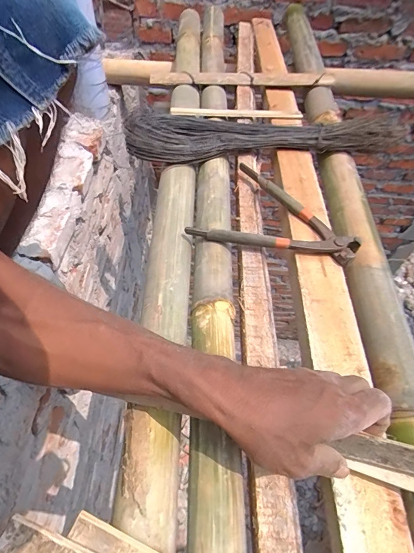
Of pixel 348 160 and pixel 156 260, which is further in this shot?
pixel 348 160

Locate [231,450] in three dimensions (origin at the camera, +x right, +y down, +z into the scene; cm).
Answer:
(2.2, 15.5, 29.8)

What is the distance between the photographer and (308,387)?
249 millimetres

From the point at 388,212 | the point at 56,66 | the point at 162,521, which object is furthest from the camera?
the point at 388,212

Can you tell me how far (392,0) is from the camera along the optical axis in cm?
98.6

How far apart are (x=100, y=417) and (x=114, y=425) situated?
0.557 feet

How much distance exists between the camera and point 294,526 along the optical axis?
10.62 inches

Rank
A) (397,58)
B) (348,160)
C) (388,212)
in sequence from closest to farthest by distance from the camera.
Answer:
1. (348,160)
2. (397,58)
3. (388,212)

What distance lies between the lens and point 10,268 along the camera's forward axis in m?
0.263

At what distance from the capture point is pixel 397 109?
3.961ft

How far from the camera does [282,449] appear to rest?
0.228 meters

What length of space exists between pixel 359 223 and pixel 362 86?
0.654 metres

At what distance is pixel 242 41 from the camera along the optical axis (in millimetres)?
770

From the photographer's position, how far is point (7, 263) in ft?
0.866

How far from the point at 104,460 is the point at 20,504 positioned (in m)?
0.504

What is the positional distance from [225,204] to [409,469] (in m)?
0.365

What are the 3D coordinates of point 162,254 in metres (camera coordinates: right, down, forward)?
(-0.056, -0.028, 0.421)

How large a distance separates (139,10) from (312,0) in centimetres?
51.4

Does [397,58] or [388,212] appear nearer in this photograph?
[397,58]

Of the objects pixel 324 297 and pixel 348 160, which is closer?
pixel 324 297

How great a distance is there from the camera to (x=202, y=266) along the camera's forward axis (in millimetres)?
418

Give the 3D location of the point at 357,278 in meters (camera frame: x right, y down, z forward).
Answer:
(0.193, 0.002, 0.426)

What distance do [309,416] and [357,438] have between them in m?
0.073
